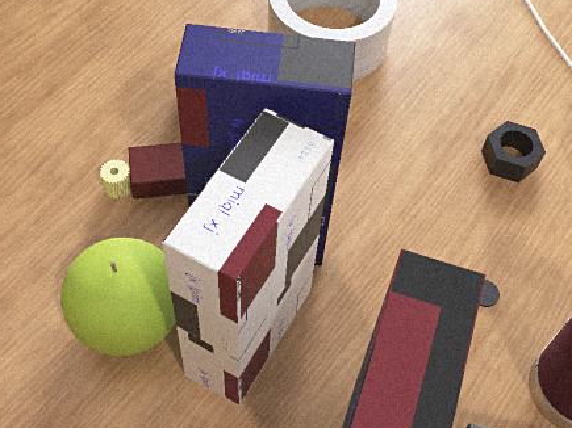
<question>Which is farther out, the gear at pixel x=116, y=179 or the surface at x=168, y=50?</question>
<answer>the surface at x=168, y=50</answer>
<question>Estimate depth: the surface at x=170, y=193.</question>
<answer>57.1 centimeters</answer>
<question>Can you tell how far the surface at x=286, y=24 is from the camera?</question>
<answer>60.4 centimeters</answer>
